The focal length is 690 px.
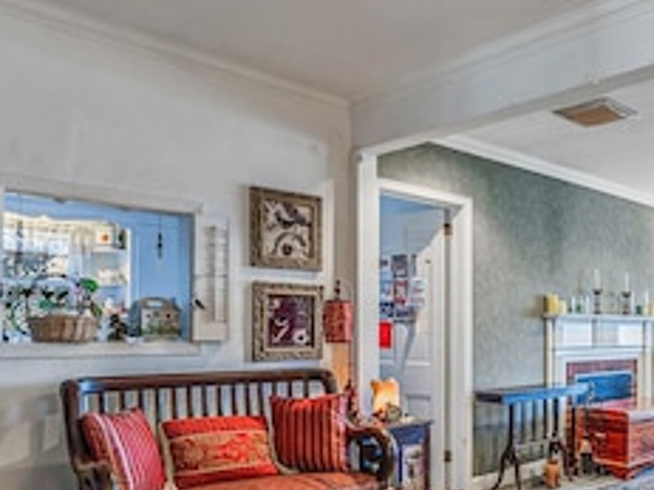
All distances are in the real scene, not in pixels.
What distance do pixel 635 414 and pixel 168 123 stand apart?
3.90 metres

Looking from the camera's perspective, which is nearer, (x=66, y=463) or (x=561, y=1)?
(x=561, y=1)

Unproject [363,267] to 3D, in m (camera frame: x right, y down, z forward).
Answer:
(0.27, 0.15, 4.25)

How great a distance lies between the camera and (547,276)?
5.52m

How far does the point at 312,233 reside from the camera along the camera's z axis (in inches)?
163

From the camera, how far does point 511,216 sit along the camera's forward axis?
5280 millimetres

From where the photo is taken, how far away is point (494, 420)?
196 inches

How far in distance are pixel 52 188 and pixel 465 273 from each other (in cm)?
262

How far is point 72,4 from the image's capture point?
3.47 meters

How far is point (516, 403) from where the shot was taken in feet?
16.0

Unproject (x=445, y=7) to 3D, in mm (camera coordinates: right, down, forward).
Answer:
(545, -1001, 3052)

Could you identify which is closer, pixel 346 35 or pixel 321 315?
pixel 346 35

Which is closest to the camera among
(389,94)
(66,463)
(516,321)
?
(66,463)

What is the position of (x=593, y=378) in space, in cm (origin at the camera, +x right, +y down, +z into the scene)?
(243, 120, 582)

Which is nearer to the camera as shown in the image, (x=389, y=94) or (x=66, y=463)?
(x=66, y=463)

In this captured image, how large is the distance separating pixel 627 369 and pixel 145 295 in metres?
4.44

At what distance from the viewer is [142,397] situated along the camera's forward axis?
356 cm

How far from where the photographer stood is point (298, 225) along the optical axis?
162 inches

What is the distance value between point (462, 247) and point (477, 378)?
964mm

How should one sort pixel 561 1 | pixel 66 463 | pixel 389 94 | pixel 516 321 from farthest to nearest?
pixel 516 321
pixel 389 94
pixel 66 463
pixel 561 1

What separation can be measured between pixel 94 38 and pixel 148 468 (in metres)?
1.96

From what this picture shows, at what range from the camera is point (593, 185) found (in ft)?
19.4

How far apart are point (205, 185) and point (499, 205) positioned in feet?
7.64
